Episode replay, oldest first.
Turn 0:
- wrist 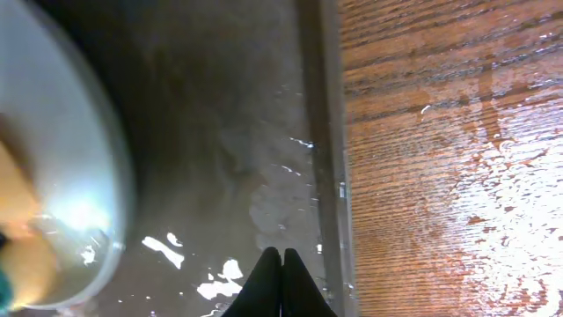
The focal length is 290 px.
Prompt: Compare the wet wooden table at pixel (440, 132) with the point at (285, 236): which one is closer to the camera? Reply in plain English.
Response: I'd say the wet wooden table at pixel (440, 132).

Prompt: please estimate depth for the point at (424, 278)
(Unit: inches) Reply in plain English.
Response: 5.1 inches.

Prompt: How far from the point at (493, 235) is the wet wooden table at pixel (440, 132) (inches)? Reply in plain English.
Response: About 2.0 inches apart.

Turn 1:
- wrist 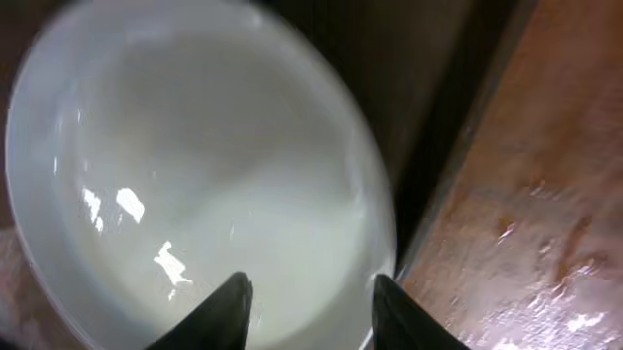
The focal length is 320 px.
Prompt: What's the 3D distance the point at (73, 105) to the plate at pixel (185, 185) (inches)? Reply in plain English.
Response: Close to 2.8 inches.

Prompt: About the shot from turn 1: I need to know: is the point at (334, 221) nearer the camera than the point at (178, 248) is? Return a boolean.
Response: true

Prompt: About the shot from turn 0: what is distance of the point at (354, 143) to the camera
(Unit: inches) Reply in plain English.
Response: It's about 4.6 inches away.

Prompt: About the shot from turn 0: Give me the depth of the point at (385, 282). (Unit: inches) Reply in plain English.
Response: I'd estimate 5.3 inches.

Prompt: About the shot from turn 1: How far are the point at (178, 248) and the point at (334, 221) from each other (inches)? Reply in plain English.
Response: About 3.3 inches.

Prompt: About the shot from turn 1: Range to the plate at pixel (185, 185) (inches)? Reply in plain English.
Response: Close to 5.9 inches.

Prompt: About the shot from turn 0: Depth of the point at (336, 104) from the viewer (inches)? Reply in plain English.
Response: 4.4 inches.

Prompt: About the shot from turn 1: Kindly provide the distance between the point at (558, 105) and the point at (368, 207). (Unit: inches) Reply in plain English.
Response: Somewhere around 2.9 inches.

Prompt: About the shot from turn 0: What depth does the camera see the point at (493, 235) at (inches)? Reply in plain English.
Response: Roughly 4.6 inches.

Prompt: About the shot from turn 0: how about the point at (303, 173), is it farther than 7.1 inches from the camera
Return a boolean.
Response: false

